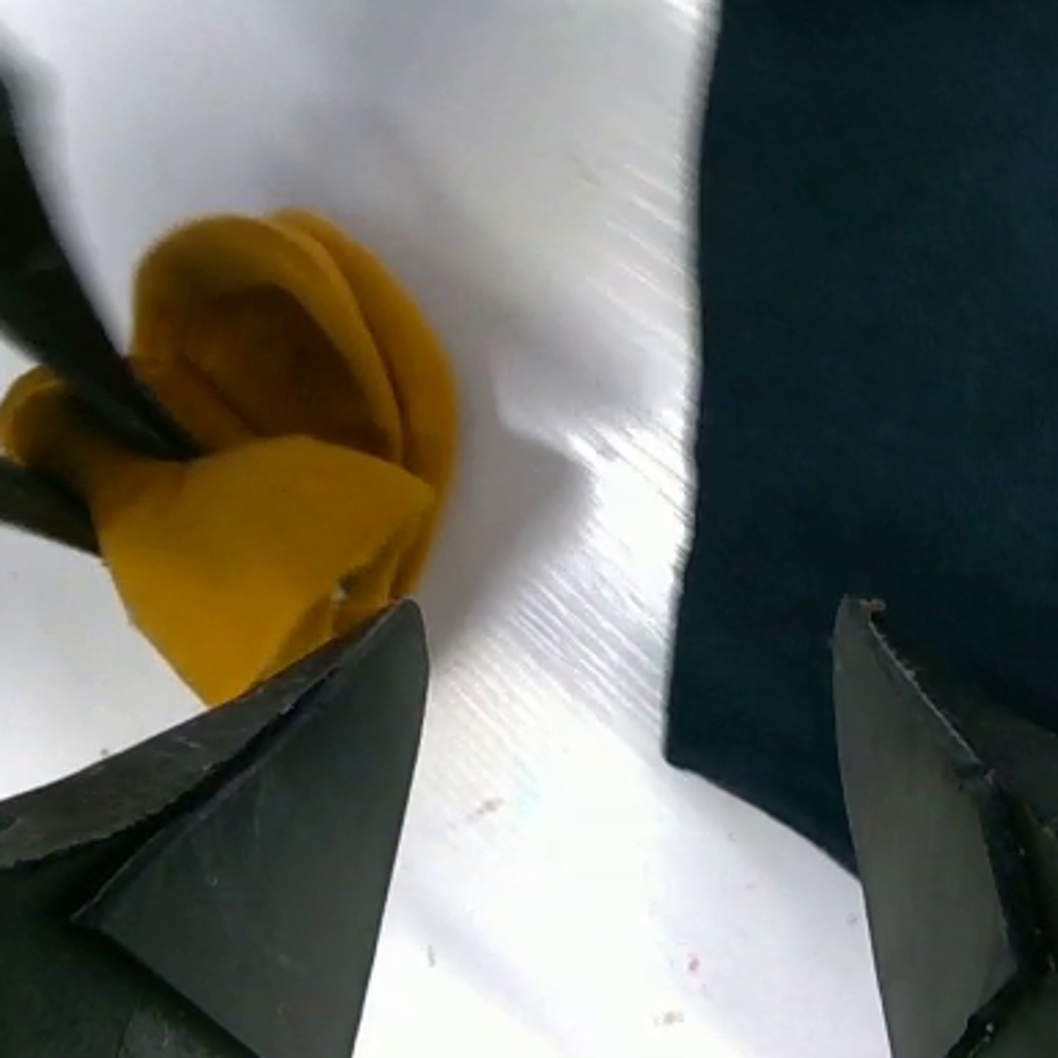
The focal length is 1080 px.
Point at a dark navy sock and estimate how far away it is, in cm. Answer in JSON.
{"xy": [943, 342], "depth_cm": 18.6}
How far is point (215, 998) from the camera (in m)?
0.082
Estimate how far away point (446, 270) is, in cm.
23.1
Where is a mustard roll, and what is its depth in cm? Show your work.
Position in the image: (259, 465)
Edge pixels: (100, 554), (421, 313)
Span in pixels = √((421 - 100)² + (554 - 313)²) = 401 px
True span ≈ 7.8 cm
Distance from the camera = focal length × true span / span in pixels = 1080 × 7.8 / 401 = 21.0 cm
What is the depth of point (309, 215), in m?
0.236
